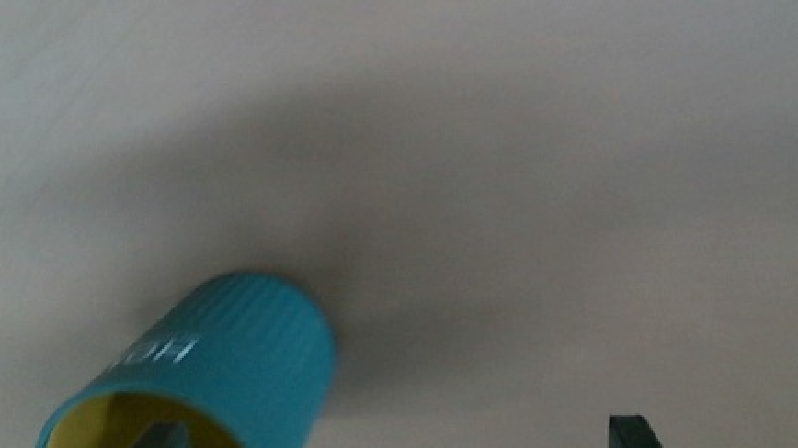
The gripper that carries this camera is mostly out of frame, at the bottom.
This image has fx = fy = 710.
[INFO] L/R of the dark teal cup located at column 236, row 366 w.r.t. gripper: left
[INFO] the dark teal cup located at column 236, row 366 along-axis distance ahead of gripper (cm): 6.9
